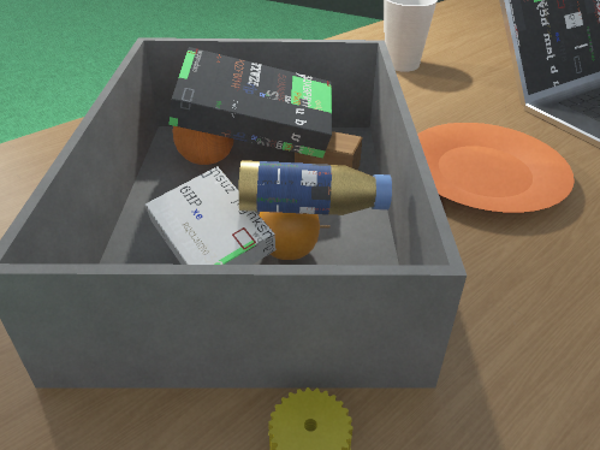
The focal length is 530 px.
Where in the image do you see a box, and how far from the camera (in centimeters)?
(211, 223), 44.9 centimeters

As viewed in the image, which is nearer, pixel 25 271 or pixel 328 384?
pixel 25 271

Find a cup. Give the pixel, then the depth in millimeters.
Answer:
[408,27], 796 millimeters

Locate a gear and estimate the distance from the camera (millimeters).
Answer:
[316, 445], 345 millimeters

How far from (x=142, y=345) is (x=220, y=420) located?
0.08 meters

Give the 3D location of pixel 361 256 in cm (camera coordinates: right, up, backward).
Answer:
(5.9, -3.1, -50.9)

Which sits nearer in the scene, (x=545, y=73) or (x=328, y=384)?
(x=328, y=384)

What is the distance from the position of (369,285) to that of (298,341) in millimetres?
70

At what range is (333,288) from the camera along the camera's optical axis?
1.094 ft

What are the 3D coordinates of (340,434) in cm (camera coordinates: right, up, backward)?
(2.7, -13.7, -35.1)

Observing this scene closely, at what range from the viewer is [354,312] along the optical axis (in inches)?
13.70

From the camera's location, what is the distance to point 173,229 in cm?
44.5

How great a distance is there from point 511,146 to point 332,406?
1.442 ft

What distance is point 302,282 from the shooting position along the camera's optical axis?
33.0cm

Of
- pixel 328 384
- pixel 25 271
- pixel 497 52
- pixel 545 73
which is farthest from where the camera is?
pixel 497 52

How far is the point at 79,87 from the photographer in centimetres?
254.5

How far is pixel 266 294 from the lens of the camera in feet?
1.10

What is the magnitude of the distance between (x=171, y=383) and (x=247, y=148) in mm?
337

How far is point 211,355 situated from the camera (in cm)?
37.7

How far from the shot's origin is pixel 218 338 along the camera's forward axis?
36.5 cm
